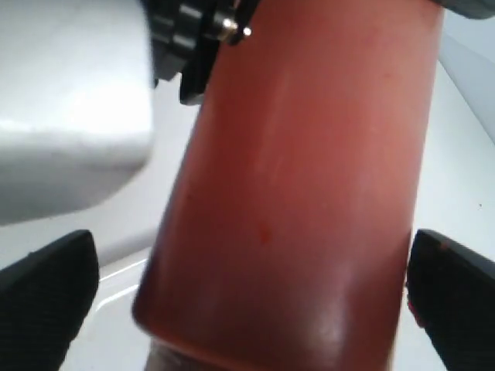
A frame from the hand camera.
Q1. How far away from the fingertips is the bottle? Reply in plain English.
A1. About 4.2 centimetres from the bottle.

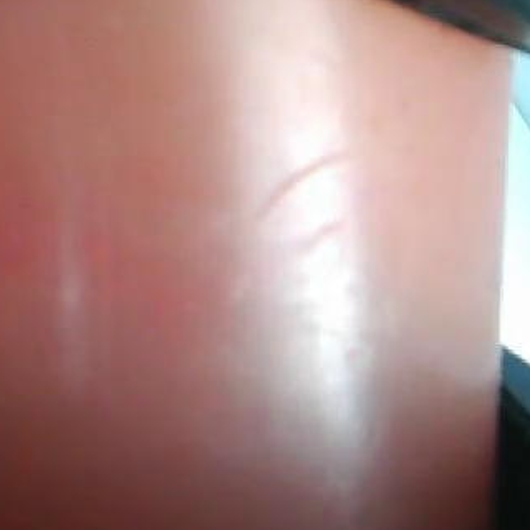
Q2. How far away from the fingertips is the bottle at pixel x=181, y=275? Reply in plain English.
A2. About 6.0 centimetres from the bottle at pixel x=181, y=275.

